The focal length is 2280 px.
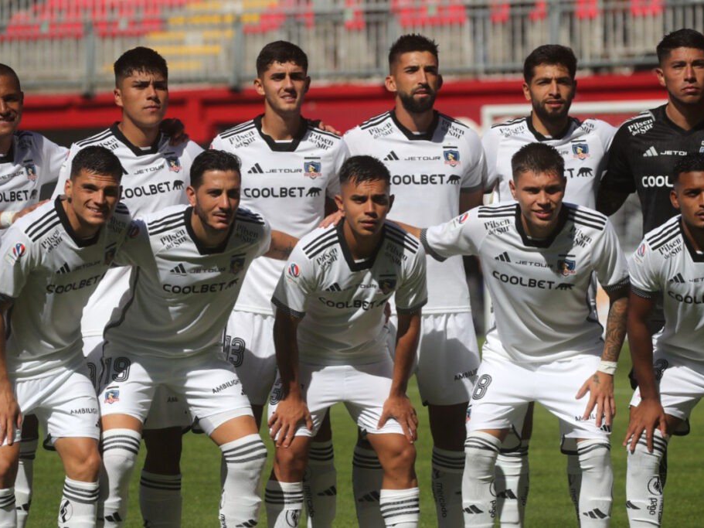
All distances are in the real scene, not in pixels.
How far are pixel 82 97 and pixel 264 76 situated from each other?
24.4m

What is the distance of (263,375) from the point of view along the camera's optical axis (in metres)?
12.6

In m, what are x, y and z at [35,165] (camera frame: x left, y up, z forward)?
(1.78, 0.56, 12.83)

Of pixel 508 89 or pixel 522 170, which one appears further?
pixel 508 89

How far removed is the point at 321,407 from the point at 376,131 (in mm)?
2088

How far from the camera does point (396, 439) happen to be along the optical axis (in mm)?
11446

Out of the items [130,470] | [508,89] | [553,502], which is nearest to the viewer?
[130,470]

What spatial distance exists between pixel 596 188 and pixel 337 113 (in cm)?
2243

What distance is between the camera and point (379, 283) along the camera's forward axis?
1166 centimetres

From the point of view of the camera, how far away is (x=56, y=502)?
15.8m

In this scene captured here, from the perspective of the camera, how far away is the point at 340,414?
24000 mm

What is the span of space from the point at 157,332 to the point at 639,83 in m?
21.6

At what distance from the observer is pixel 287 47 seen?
12.9 m

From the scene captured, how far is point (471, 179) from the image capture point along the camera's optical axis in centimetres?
1312

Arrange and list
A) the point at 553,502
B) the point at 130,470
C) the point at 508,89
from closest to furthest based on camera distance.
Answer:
the point at 130,470
the point at 553,502
the point at 508,89

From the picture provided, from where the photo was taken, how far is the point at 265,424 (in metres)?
22.1

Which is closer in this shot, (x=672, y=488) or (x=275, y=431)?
(x=275, y=431)

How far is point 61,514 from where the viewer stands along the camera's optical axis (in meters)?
10.8

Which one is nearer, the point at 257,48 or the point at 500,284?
the point at 500,284

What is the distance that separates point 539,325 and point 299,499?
1.54 metres

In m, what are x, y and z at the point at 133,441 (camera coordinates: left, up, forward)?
(1.07, -0.87, 11.14)

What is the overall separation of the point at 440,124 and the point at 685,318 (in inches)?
89.5

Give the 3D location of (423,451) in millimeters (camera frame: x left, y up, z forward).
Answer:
(-630, -1639, 19970)
